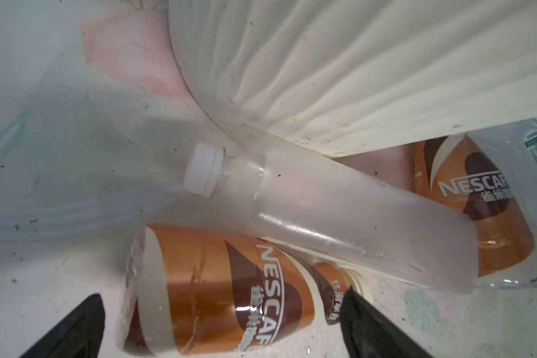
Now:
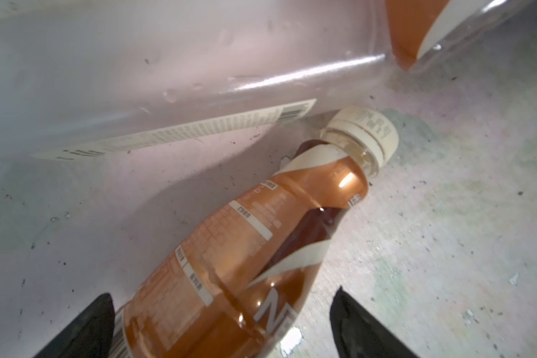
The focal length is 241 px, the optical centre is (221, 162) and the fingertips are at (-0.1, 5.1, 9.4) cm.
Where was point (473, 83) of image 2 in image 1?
[462, 296]
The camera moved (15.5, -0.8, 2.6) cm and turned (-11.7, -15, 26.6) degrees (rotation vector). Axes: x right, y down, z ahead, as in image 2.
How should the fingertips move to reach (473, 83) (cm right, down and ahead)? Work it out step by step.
Same point in image 1: (462, 296)
Lens distortion: small
Corrected for the turn = (462, 296) rotated by (11.7, 15, -26.6) degrees = (659, 103)
Parallax in x = 659 − 473 = 186 px
Pixels from centre = 659 − 221 = 438 px
Depth = (focal length × move right − pixels from centre × move ahead) ÷ parallax = (241 × 15.5 − 438 × 2.6) ÷ 186 = (3735.5 − 1138.8) ÷ 186 = 2596.7 ÷ 186 = 14.0 cm
Right of the camera ≈ 14.7 cm
Down from the camera ≈ -4.4 cm
Offset = (right, down, depth) − fingertips = (14.7, -4.4, 14.0) − (-0.1, 5.1, 9.4) = (14.8, -9.5, 4.6) cm
Would the fingertips close on that exact spot? no
